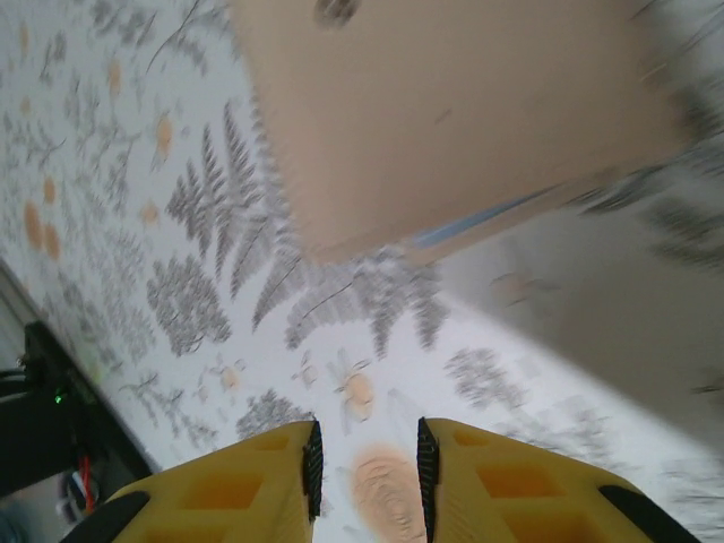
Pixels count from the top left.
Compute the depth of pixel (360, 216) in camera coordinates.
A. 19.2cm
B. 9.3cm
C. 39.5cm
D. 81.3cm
B.
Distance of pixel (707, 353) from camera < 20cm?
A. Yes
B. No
A.
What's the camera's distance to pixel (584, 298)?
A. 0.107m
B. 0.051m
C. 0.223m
A.
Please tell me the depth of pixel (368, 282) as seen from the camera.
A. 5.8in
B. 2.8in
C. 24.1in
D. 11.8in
A.
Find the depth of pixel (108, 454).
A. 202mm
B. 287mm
B.
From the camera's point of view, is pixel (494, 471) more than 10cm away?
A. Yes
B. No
B.
